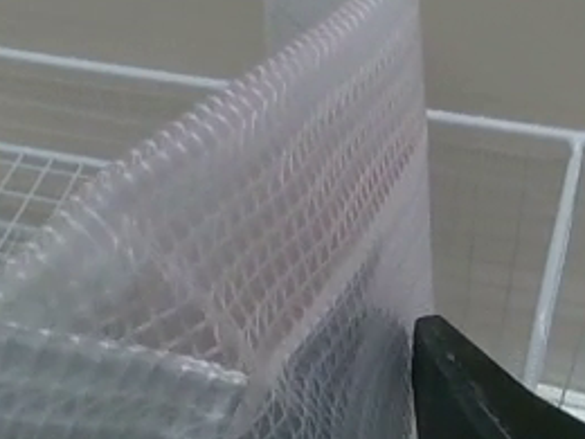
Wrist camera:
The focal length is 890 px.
(1) depth from camera for pixel 295,399
Solution: About 4.1 inches
(2) How long would a straight line from pixel 73,160 to pixel 442,365 be?
Solution: About 9.2 inches
(3) Pixel 388,413 to pixel 379,7, how far?
Solution: About 2.5 inches
(4) Find the depth of pixel 442,365.
Solution: About 4.7 inches
(5) quick q: pixel 16,347 farther from cam than pixel 365,32? Return a boolean.
Solution: False
